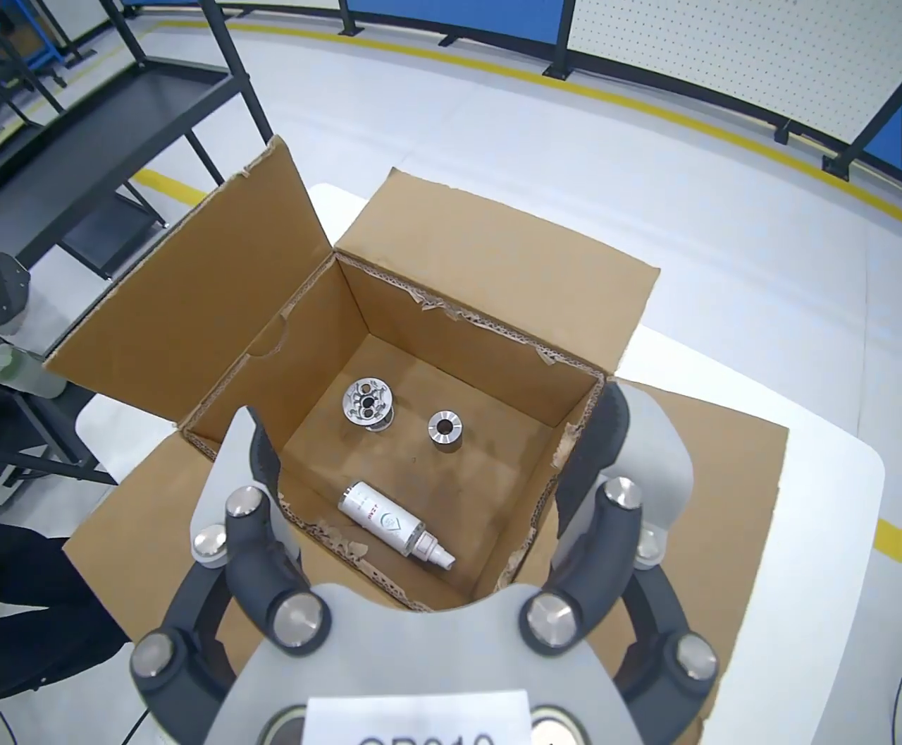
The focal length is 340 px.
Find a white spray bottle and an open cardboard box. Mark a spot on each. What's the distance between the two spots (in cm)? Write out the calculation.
White spray bottle: at (391, 525), depth ≈ 35.2 cm
Open cardboard box: at (479, 360), depth ≈ 38.1 cm
Difference in the image plane ≈ 19.4 cm
Depth difference = 38.1 - 35.2 = 2.9 cm
Total distance = √(difference in the image plane² + depth difference²) = √(19.4² + 2.9²) = 19.6 cm
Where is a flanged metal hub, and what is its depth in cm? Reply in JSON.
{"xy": [366, 403], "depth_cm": 39.7}
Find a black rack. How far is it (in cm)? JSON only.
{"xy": [141, 106], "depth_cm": 56.5}
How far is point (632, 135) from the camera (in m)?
1.560
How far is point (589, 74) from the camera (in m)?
1.763
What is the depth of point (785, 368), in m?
1.066
